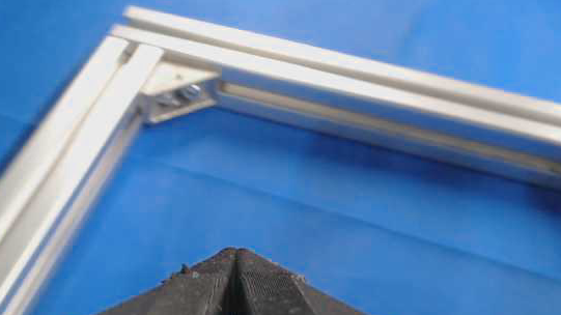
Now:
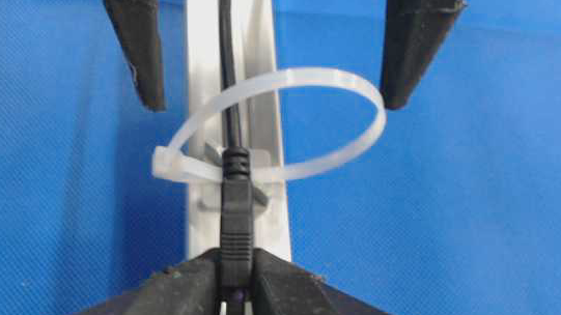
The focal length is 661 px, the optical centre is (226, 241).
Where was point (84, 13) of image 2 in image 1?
[543, 293]
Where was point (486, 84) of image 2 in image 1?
out of view
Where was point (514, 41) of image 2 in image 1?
out of view
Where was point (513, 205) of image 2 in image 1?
out of view
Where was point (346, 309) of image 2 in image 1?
on the gripper
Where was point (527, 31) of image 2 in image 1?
out of view
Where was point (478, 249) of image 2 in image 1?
out of view
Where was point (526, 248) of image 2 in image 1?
out of view
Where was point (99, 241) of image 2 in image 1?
out of view
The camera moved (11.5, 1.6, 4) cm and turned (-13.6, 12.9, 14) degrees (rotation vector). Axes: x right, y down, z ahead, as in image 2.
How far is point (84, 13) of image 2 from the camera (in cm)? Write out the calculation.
In image 1: (543, 293)
Lens distortion: small
Corrected for the turn = (543, 293) rotated by (13.6, -12.9, -14) degrees = (365, 81)
Disparity in x = 365 - 84 = 281 px
Pixels from centre = 365 - 226 = 139 px
Depth = (focal length * move right - pixels from centre * move ahead) / disparity = (661 * 11.5 - 139 * 4) / 281 = (7601.5 - 556) / 281 = 7045.5 / 281 = 25.1 cm
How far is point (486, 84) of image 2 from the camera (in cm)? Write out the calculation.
In image 1: out of view, so can't triangulate
Estimated depth ≈ 25.7 cm
